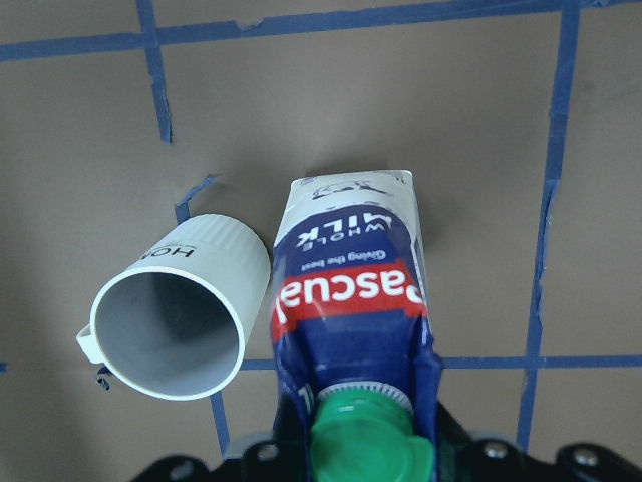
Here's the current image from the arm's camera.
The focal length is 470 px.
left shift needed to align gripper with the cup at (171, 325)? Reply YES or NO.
YES

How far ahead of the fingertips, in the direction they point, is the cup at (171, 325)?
151 mm

